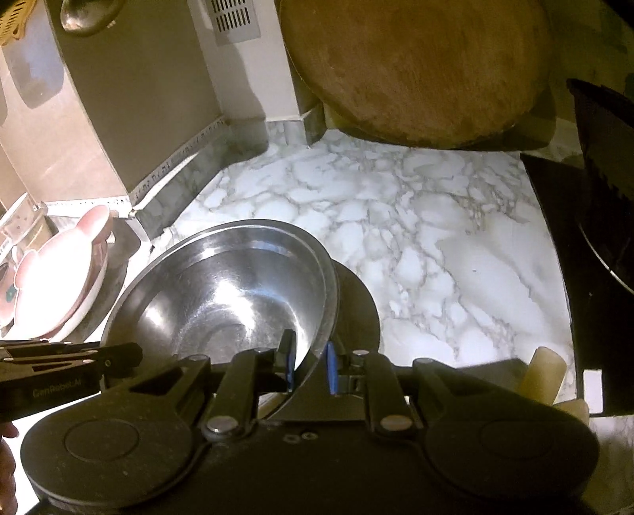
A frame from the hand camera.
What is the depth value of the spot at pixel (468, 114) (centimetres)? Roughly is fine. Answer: 34
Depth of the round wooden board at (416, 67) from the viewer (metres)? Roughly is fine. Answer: 0.31
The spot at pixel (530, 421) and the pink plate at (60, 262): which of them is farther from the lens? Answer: pink plate at (60, 262)
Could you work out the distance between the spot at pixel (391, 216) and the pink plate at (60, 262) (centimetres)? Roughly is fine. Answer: 45
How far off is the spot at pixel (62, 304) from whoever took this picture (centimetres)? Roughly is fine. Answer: 26
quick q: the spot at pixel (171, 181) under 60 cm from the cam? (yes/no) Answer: Yes.
